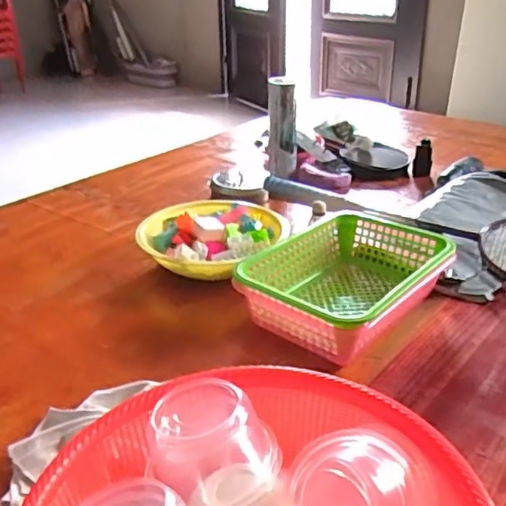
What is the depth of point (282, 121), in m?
1.304
